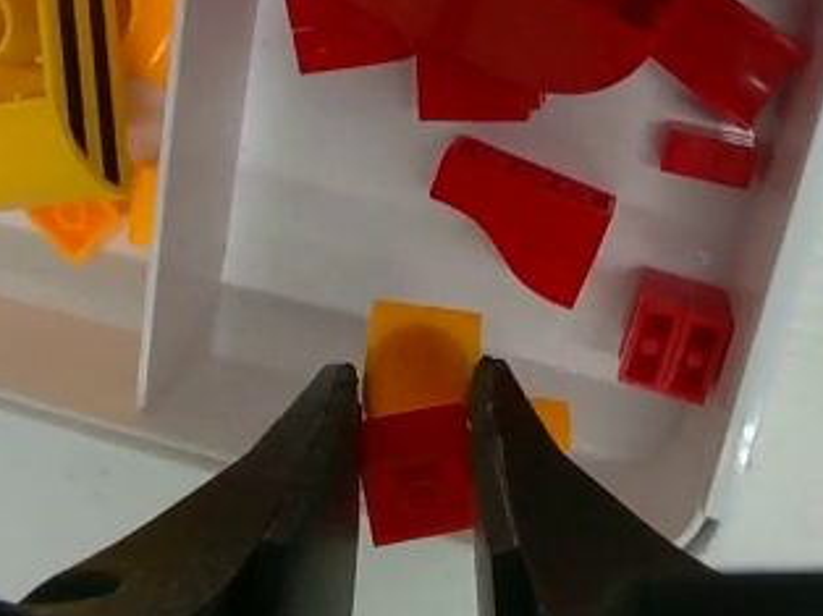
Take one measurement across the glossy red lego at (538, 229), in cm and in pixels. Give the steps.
Physical size ≈ 3.2 cm
Endpoints: (432, 186), (597, 254)
Size in the image = √((597 − 432)² + (254 − 186)²) = 178 px
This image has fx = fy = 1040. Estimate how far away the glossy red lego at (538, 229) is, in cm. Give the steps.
Depth = focal length × physical size ÷ size in the image = 1040 × 3.2 ÷ 178 = 18.7 cm
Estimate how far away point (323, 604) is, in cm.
9.0
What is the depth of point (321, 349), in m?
0.216
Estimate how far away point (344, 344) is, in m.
0.215
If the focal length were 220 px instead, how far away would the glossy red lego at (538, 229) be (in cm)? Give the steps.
Depth = focal length × physical size ÷ size in the image = 220 × 3.2 ÷ 178 = 4.0 cm
